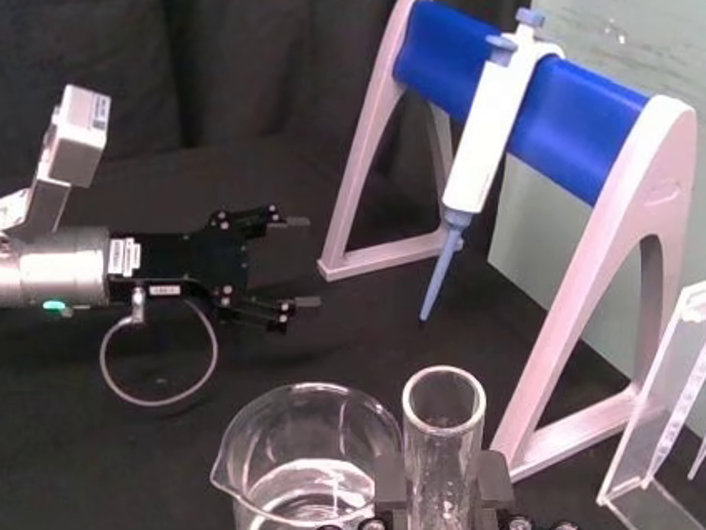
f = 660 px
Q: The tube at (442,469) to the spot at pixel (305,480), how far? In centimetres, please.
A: 29.6 centimetres or so.
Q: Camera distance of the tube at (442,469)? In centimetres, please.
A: Approximately 14.1 centimetres.
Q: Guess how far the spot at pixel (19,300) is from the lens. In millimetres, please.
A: Roughly 457 millimetres.
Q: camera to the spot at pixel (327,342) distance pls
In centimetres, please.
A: Depth: 60.0 centimetres.
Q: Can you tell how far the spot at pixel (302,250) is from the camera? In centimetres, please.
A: I'd estimate 72.0 centimetres.
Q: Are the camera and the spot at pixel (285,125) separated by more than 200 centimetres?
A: No
